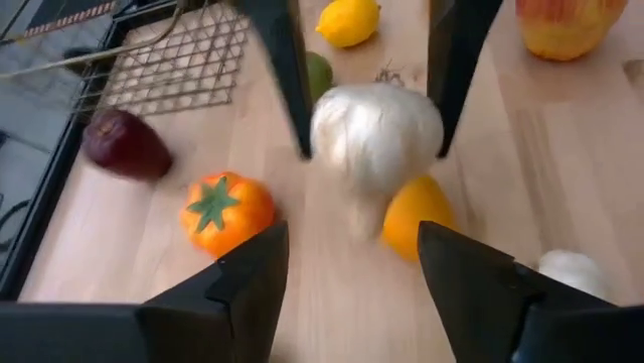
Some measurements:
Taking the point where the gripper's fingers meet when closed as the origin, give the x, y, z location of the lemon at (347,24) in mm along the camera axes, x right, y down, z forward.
(14, -189, 236)
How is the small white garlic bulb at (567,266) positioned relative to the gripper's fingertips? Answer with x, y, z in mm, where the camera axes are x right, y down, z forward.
(135, 30, 83)
